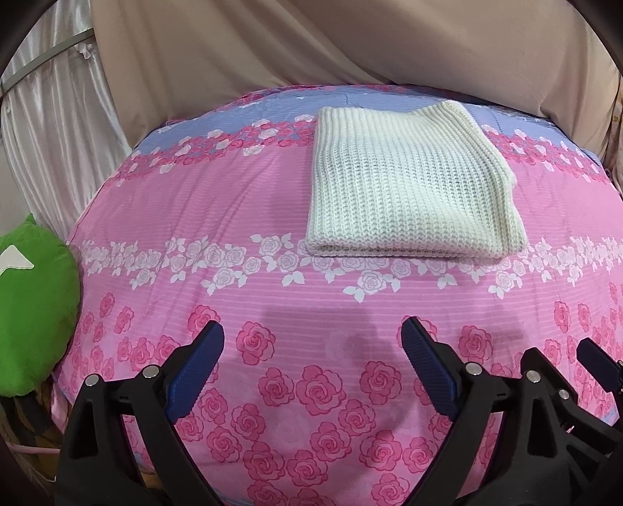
distance camera to point column 343, row 81: 53.6 cm.
depth reading for point column 292, row 349: 19.1 cm.
relative depth point column 456, row 302 wrt point column 269, row 449: 4.8 cm.
estimated depth of point column 404, row 407: 15.1 cm.
depth offset point column 237, row 336 relative to point column 301, row 383: 2.8 cm.
point column 301, row 383 distance from point column 343, row 81: 69.5 cm.
